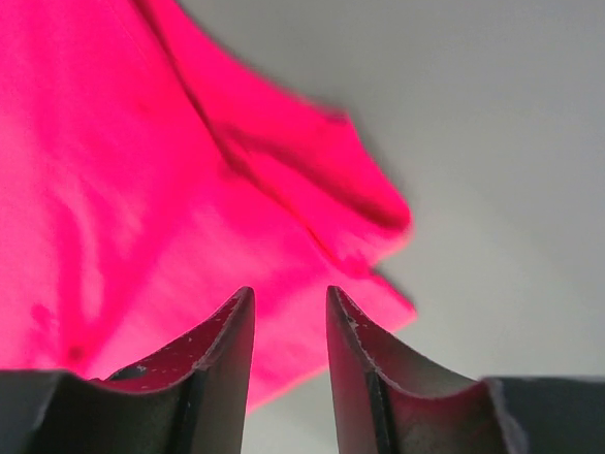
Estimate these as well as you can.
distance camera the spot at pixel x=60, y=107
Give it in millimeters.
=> 183 millimeters
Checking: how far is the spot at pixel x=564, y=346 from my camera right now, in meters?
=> 0.218 meters
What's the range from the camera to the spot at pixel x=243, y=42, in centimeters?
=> 16.7 centimeters
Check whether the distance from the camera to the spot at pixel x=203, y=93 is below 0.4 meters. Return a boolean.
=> true
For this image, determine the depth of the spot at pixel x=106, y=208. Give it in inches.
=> 8.2 inches
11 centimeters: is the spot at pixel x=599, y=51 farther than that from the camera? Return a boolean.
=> true
